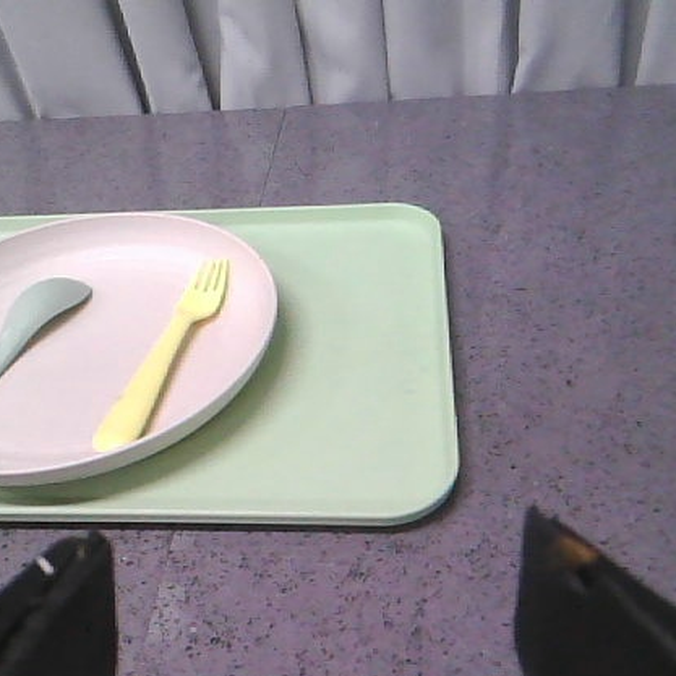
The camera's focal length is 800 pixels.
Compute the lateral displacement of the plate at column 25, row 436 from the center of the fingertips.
14.4 centimetres to the left to line up with the plate at column 25, row 436.

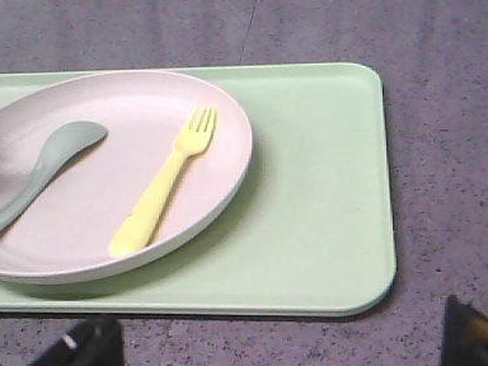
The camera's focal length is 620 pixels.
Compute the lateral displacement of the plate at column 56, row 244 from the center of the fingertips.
14.2 centimetres to the left to line up with the plate at column 56, row 244.

